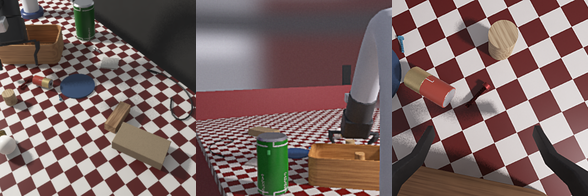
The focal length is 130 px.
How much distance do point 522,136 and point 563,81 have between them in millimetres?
81

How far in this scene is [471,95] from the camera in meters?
0.16

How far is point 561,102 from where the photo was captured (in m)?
0.16

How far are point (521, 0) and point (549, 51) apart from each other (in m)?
0.07

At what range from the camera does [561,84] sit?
16.1 centimetres

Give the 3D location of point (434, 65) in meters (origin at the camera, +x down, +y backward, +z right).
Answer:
(-0.041, -0.162, -0.070)

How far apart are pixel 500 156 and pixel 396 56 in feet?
0.58

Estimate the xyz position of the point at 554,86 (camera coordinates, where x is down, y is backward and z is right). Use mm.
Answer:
(-14, -161, 75)

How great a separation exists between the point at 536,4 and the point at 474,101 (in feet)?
0.47

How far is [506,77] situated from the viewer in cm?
16.2

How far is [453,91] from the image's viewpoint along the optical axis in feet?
0.49

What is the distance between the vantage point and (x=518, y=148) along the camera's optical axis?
0.511 ft

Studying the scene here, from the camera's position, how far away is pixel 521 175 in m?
0.15

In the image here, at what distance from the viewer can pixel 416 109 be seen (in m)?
0.16

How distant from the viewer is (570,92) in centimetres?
16.1

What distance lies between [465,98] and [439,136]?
5.6 centimetres

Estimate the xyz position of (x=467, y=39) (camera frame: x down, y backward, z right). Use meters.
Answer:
(-0.073, -0.165, -0.029)

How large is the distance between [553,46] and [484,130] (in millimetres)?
130
